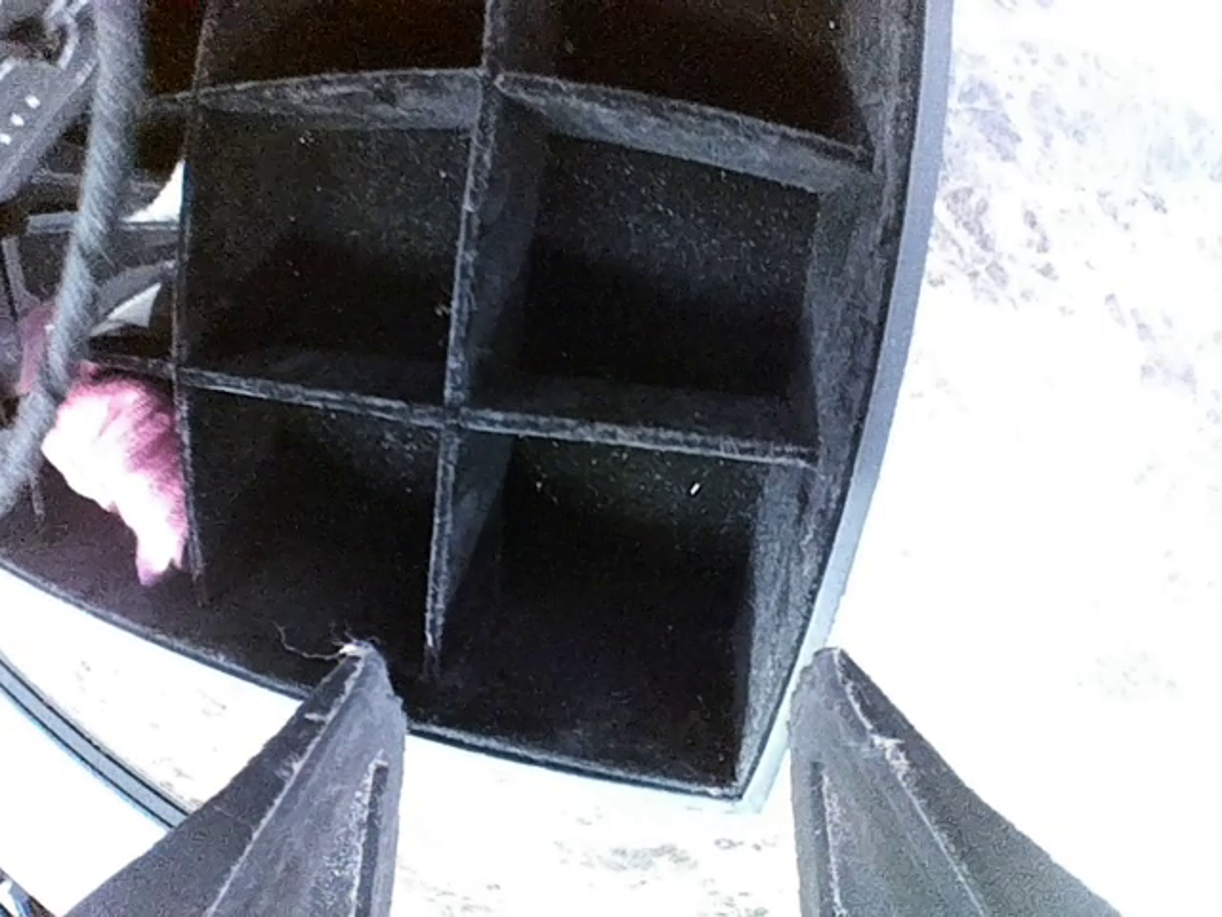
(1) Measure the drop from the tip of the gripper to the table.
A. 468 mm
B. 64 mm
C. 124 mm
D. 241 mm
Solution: C.
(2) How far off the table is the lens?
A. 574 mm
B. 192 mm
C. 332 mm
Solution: B.
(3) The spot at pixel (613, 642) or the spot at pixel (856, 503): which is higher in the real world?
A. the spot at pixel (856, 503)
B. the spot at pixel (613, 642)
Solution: A.
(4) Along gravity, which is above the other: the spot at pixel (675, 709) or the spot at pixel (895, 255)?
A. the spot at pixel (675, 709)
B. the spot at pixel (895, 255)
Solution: B.
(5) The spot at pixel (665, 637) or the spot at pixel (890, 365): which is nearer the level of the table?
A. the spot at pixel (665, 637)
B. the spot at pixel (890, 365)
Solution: A.
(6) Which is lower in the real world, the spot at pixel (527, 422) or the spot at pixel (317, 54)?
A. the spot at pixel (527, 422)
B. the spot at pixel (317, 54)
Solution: B.
